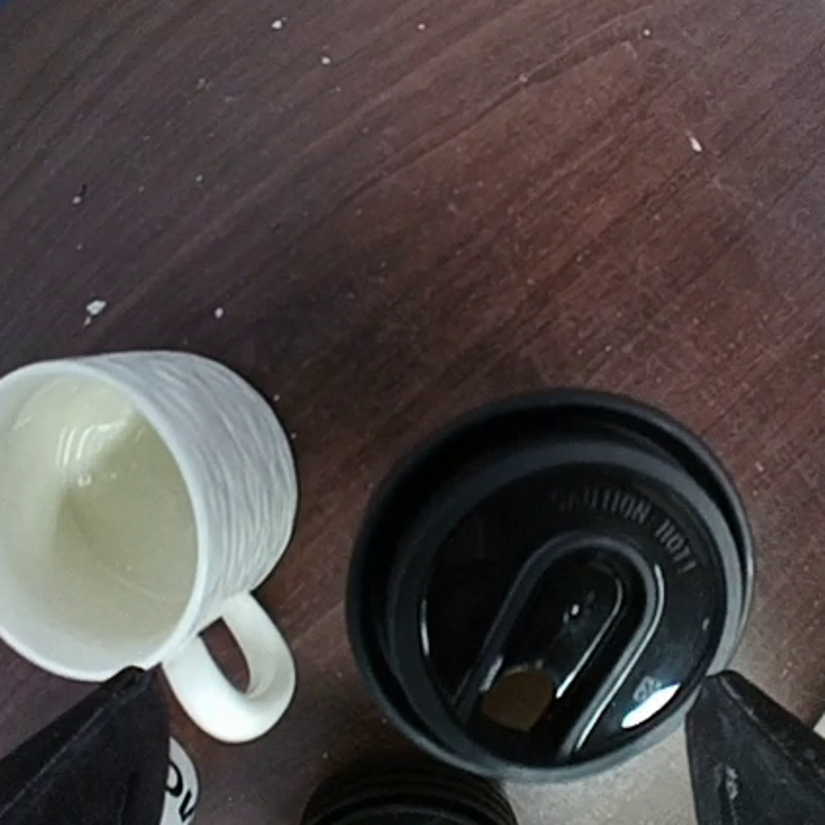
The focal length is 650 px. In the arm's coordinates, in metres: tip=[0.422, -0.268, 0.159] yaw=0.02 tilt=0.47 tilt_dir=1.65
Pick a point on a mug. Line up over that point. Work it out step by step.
Mug: pixel (123, 484)
Where the gripper would land: (433, 664)
Error right in the picture ≈ -0.124 m
Error up in the picture ≈ 0.016 m
Picture right, in the arm's axes = (cos(yaw), sin(yaw)) = (cos(0.02), sin(0.02)) = (1.000, 0.020)
Picture up, in the arm's axes = (-sin(yaw), cos(yaw)) = (-0.020, 1.000)
Move = error right * picture right + error up * picture up = -0.124 * (1.000, 0.020) + 0.016 * (-0.020, 1.000) = (-0.124, 0.014) m
New position = tip + move = (0.422, -0.268) + (-0.124, 0.014) = (0.298, -0.254) m
Distance to move = sqrt((-0.124)^2 + 0.014^2) = 0.125 m
Lined up already (within 0.02 m)? 0.125 >= 0.02, so no
